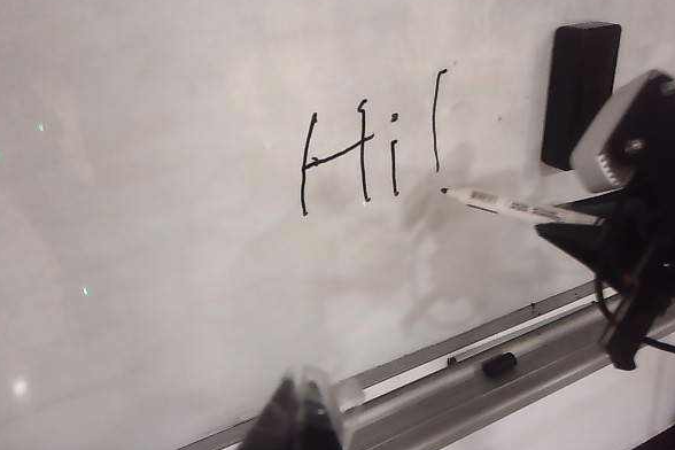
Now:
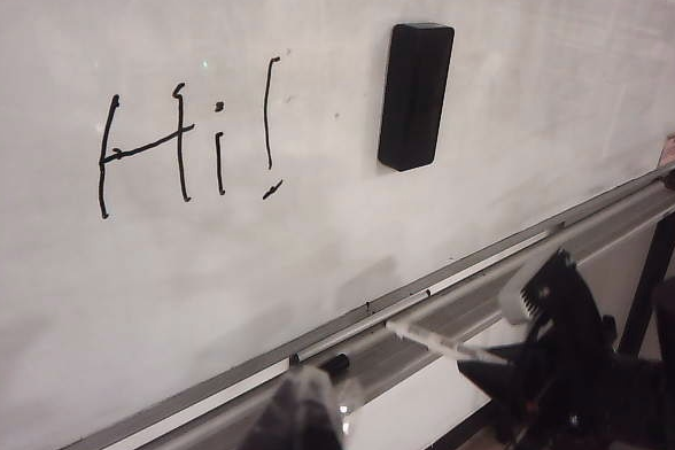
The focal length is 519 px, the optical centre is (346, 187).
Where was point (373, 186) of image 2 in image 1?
[537, 186]
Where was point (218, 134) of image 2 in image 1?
[393, 142]
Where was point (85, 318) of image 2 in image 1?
[288, 299]
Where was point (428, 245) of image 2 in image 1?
hidden
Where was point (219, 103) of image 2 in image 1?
[395, 115]
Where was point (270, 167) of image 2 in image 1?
[437, 169]
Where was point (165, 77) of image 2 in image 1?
[351, 95]
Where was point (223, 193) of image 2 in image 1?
[397, 194]
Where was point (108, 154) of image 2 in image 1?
[308, 162]
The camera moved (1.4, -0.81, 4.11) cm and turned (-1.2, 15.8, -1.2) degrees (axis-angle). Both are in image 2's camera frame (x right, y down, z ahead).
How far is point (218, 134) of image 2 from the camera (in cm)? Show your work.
Match in image 1: (393, 142)
Lens distortion: small
Without the rotation = (393, 142) rotated by (1.2, -15.8, 1.2) degrees = (250, 130)
Parallax in x = 250 - 218 = 32 px
Pixels from centre = 250 - 346 = -96 px
Depth = (focal length * move right - pixels from centre * move ahead) / parallax = (519 * 1.4 - (-96) * 4.11) / 32 = (726.6 - (-394.56)) / 32 = 1121.16 / 32 = 35.0 cm
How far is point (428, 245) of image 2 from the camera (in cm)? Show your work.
Match in image 1: hidden, so can't triangulate
Depth ≈ 57.9 cm
